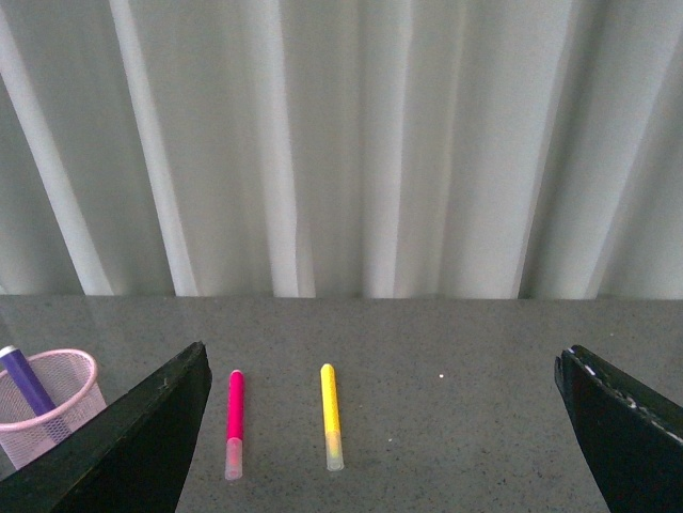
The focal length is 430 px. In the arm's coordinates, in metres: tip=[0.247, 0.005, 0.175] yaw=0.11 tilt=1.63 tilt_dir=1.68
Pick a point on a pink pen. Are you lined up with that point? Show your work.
Pink pen: at (236, 392)
Where the gripper would land, going straight down: below the picture
Gap right in the picture ≈ -0.132 m
Gap up in the picture ≈ 0.269 m
Picture right, in the arm's axes = (cos(yaw), sin(yaw)) = (cos(0.11), sin(0.11)) = (0.994, 0.110)
Picture up, in the arm's axes = (-sin(yaw), cos(yaw)) = (-0.110, 0.994)
Move = gap right · picture right + gap up · picture up = -0.132 · (0.994, 0.110) + 0.269 · (-0.110, 0.994) = (-0.161, 0.253) m
Target = tip + move = (0.247, 0.005) + (-0.161, 0.253) = (0.086, 0.258) m
Length of the move = √((-0.161)² + 0.253²) = 0.300 m
Lined up (within 0.02 m)? 0.300 ≥ 0.02, so no
